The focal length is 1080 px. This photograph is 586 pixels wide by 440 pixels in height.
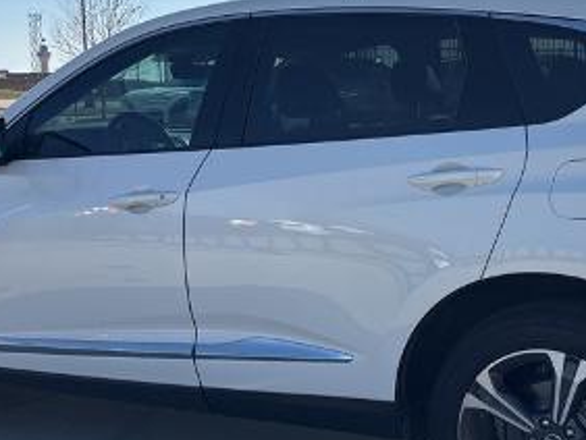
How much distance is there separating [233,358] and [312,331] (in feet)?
1.10

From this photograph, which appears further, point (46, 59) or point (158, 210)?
point (46, 59)

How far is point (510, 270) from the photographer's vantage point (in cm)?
309

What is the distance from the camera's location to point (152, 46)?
4012 mm

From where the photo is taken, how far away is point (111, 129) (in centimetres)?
405

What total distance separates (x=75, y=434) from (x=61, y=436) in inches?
2.3

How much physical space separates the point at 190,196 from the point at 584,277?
139 centimetres

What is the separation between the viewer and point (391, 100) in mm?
3438

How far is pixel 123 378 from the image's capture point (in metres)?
4.01

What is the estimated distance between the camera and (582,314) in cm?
305

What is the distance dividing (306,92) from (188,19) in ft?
1.98

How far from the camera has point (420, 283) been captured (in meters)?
3.25

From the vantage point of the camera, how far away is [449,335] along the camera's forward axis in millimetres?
3425

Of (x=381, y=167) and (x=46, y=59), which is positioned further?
(x=46, y=59)

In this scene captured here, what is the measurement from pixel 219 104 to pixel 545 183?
49.3 inches

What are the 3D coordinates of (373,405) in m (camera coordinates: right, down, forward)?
(0.26, 0.59, 3.45)

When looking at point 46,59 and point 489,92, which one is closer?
point 489,92

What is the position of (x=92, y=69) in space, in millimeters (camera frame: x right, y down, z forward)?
(-754, -570, 4130)

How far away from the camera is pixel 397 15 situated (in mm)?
3530

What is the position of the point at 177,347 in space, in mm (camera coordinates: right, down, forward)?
(-399, 444, 3827)

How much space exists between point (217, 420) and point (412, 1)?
2.15 m
